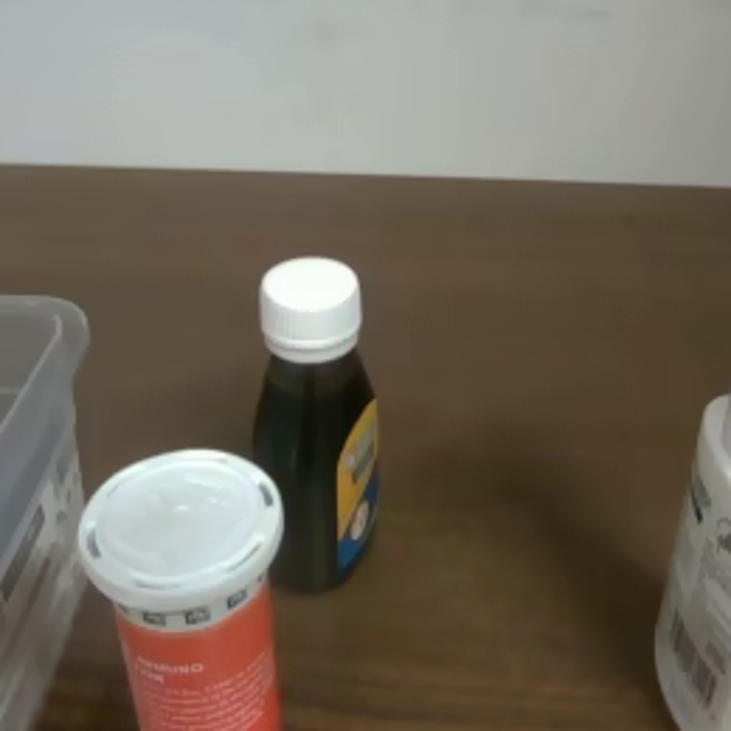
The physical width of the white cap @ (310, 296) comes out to 2.8 centimeters.
